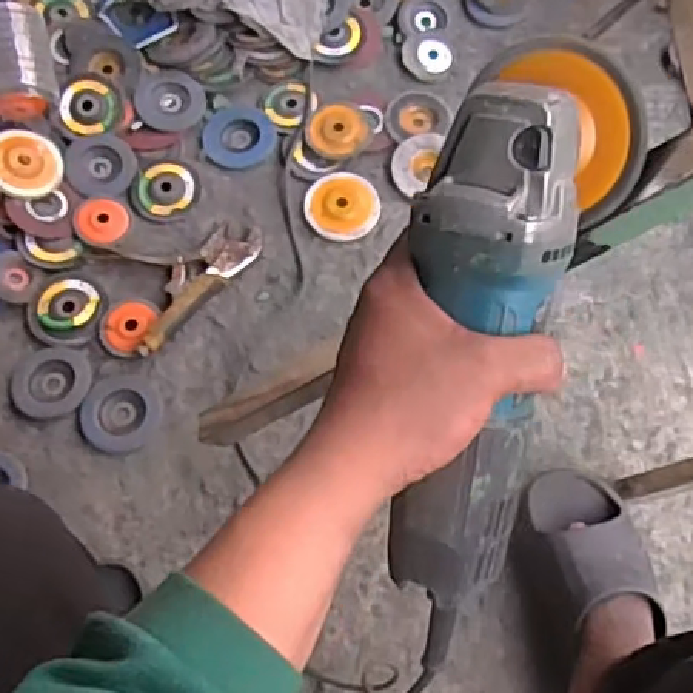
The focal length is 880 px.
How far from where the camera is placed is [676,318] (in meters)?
1.061

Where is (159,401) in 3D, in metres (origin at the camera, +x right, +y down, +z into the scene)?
(-0.222, 0.064, 1.053)

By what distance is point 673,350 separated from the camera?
1.046m

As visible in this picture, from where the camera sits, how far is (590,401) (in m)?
1.025

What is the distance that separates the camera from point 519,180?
37.0cm

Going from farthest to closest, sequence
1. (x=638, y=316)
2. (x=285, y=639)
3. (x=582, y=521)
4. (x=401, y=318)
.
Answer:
1. (x=638, y=316)
2. (x=582, y=521)
3. (x=401, y=318)
4. (x=285, y=639)

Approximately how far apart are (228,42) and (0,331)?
502 millimetres

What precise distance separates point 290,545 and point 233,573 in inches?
0.93

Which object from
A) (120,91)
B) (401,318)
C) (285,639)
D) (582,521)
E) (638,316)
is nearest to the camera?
(285,639)

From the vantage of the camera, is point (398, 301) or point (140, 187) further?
point (140, 187)

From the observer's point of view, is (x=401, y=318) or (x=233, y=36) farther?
(x=233, y=36)

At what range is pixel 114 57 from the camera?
119.4cm

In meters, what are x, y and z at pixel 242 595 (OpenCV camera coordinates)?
(-0.038, 0.091, 0.332)

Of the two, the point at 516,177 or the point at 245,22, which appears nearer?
the point at 516,177

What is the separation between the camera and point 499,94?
37.9cm

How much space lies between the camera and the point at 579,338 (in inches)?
41.58

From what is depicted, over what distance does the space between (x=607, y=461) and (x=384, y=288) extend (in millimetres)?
685

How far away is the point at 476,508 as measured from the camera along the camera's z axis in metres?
0.415

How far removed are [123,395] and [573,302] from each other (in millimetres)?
551

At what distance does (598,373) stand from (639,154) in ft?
2.179

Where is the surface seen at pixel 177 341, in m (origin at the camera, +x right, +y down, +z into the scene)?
(-0.207, -0.007, 1.082)

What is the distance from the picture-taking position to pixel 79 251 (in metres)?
1.121

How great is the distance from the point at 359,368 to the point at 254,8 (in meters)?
0.968
